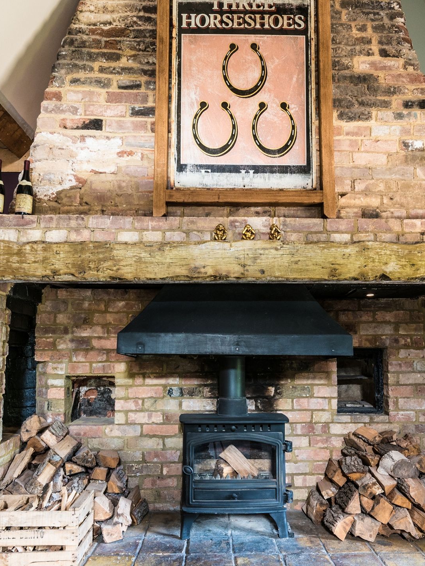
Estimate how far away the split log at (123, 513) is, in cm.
289.8
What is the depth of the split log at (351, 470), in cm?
312.7
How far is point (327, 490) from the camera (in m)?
3.162
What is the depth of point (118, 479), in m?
3.025
